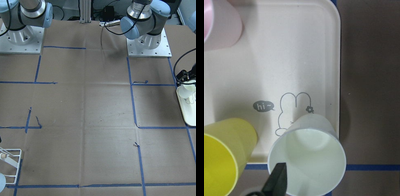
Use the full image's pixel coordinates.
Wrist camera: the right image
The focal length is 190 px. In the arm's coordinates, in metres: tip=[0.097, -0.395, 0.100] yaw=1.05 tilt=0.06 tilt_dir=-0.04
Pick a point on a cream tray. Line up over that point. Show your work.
Cream tray: pixel (318, 49)
Going straight down, the gripper lands at: (342, 152)
Error right in the picture ≈ -0.024 m
Error up in the picture ≈ 0.107 m
Picture right, in the arm's axes = (cos(yaw), sin(yaw)) = (cos(1.05), sin(1.05)) = (0.498, 0.867)
Picture up, in the arm's axes = (-sin(yaw), cos(yaw)) = (-0.867, 0.498)
Move = error right · picture right + error up · picture up = -0.024 · (0.498, 0.867) + 0.107 · (-0.867, 0.498) = (-0.105, 0.032) m
Goal = tip + move = (0.097, -0.395) + (-0.105, 0.032) = (-0.008, -0.363) m
Distance to move = √((-0.105)² + 0.032²) = 0.110 m
Already lined up (within 0.02 m)? 0.110 ≥ 0.02, so no
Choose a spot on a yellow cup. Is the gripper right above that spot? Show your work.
Yellow cup: pixel (221, 156)
Going straight down, the gripper lands at: (342, 152)
Error right in the picture ≈ -0.149 m
Error up in the picture ≈ -0.024 m
Picture right, in the arm's axes = (cos(yaw), sin(yaw)) = (cos(1.05), sin(1.05)) = (0.498, 0.867)
Picture up, in the arm's axes = (-sin(yaw), cos(yaw)) = (-0.867, 0.498)
Move = error right · picture right + error up · picture up = -0.149 · (0.498, 0.867) + (-0.024) · (-0.867, 0.498) = (-0.053, -0.141) m
Goal = tip + move = (0.097, -0.395) + (-0.053, -0.141) = (0.044, -0.536) m
Distance to move = √((-0.053)² + (-0.141)²) = 0.151 m
Lined up (within 0.02 m)? 0.151 ≥ 0.02, so no
